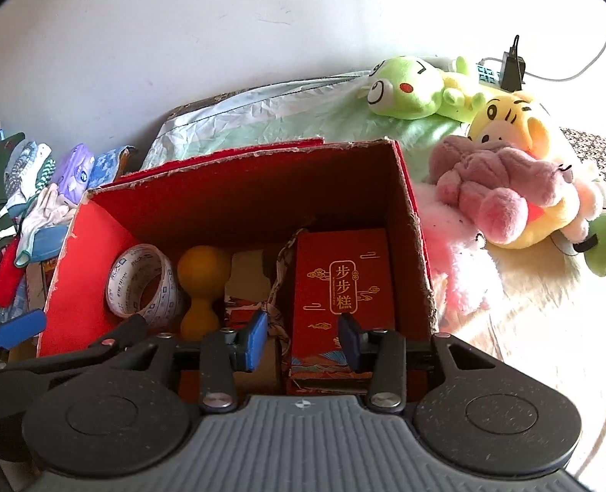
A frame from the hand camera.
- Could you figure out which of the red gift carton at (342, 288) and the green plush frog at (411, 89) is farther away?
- The green plush frog.
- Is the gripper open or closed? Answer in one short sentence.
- The gripper is open.
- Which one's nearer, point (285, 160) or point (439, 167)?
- Point (285, 160).
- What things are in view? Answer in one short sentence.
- There is an open cardboard box holding a roll of tape, a yellow-brown rounded object and a red package, with plush toys, clothes and a black plug around it.
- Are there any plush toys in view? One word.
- Yes
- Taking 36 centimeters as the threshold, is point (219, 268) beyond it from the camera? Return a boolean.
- False
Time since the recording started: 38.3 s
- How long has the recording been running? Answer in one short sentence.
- The recording has been running for 38.3 s.
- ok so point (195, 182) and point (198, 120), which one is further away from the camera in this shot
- Point (198, 120).
